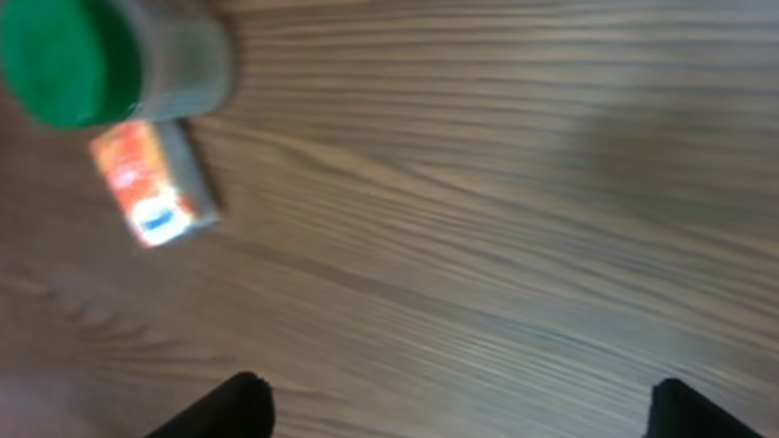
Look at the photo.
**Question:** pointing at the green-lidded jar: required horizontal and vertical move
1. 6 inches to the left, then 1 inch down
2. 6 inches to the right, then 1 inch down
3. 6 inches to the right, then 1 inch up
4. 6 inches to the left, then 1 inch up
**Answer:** 4.

